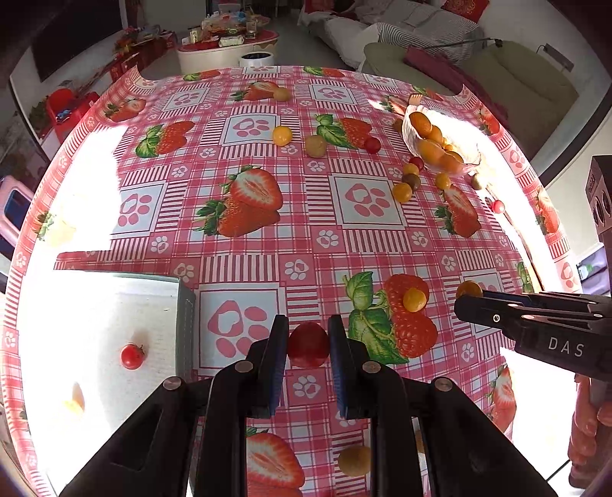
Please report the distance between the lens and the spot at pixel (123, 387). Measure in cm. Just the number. 12.6
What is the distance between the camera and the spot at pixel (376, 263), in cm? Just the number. 20.3
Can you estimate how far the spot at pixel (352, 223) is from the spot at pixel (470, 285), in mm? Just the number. 120
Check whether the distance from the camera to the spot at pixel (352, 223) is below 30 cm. Yep
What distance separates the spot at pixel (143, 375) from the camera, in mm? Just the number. 135
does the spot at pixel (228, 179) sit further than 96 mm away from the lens Yep
